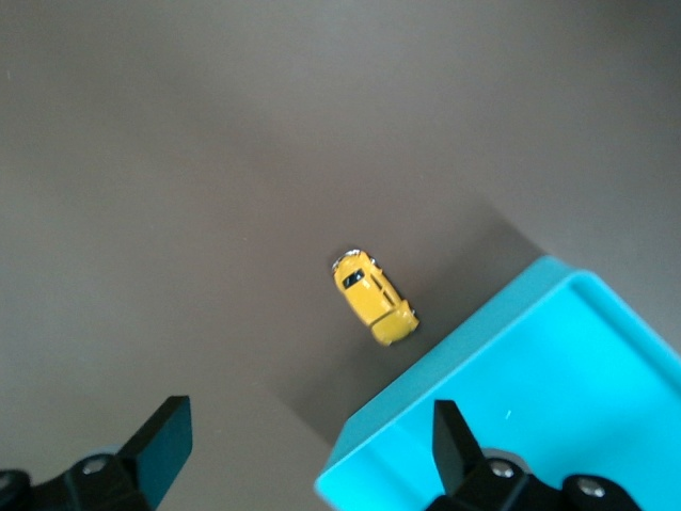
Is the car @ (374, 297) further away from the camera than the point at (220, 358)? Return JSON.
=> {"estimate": false}
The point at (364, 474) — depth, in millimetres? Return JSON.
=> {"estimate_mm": 445}
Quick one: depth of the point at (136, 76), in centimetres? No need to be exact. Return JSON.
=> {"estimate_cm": 44}
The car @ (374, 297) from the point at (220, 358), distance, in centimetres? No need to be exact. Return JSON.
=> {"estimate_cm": 21}
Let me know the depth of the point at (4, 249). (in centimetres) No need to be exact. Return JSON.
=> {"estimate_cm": 52}
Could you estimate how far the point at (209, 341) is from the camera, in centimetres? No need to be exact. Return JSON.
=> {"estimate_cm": 50}
